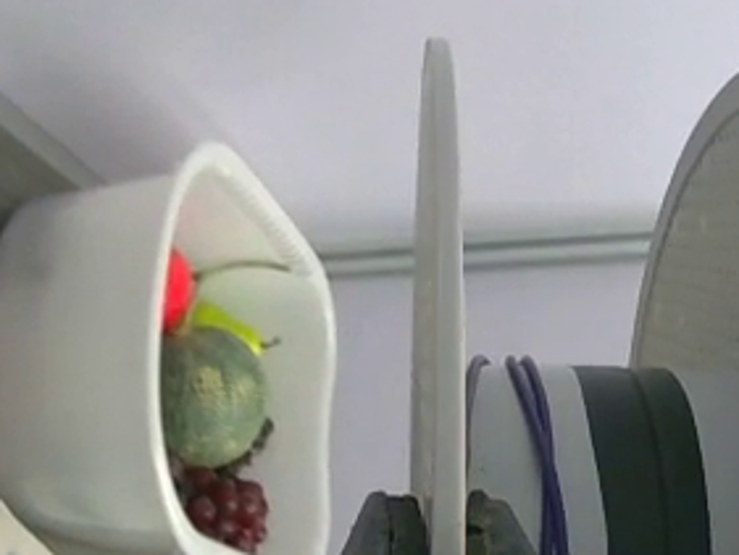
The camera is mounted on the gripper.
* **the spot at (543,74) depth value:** 73.8 cm
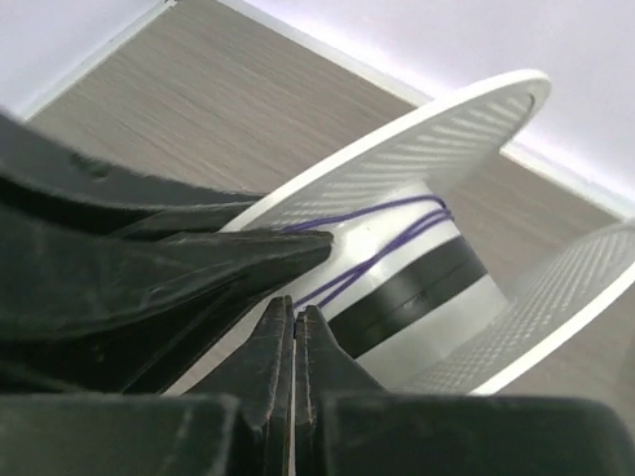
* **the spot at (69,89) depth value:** 64.9 cm
